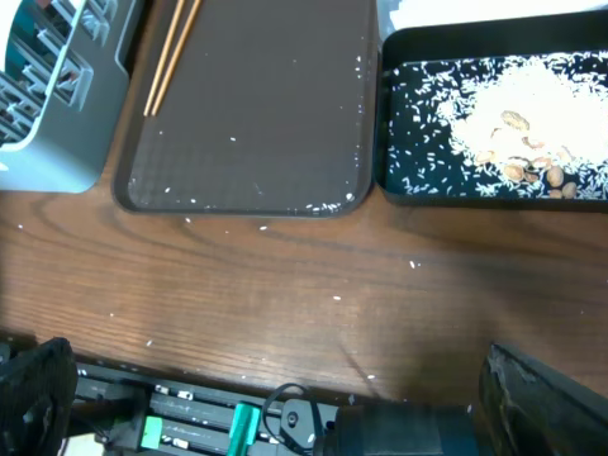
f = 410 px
Prompt: does the spot at (271, 261) exceed 86 cm in distance from the camera
Write 1 for yes and 0 for no.
Response: 0

Prompt: Which has the larger depth value, the spot at (604, 314) or the spot at (71, 32)? Use a full sentence.
Response: Checking the spot at (604, 314) against the spot at (71, 32), the farther from the camera turns out to be the spot at (71, 32).

Prompt: Checking: how far is the spot at (473, 369) from my camera right now? Use a full sentence.
Response: The spot at (473, 369) lies at roughly 34.0 cm from the camera.

Prompt: Does the spot at (17, 414) fall at a range of less than 3 cm from the camera? Write 1 for yes and 0 for no.
Response: 0

Prompt: Kindly provide the distance between the spot at (271, 261) and the spot at (473, 369). Use a full sentence.
Response: The spot at (271, 261) and the spot at (473, 369) are 19.7 cm apart.

Prompt: What's the distance from my viewpoint to the spot at (259, 151)? Use a full sentence.
Response: From the viewpoint of this photo, the spot at (259, 151) is 45.1 cm away.

Prompt: Estimate, in the real 3D scene, the distance from the spot at (259, 151) to the spot at (71, 32). Use a full sentence.
Response: A string stretched from the spot at (259, 151) to the spot at (71, 32) would measure 25.6 cm.

Prompt: How far from the camera would you say the spot at (124, 199) is? Use a full sentence.
Response: The distance from the camera to the spot at (124, 199) is 46.9 cm.

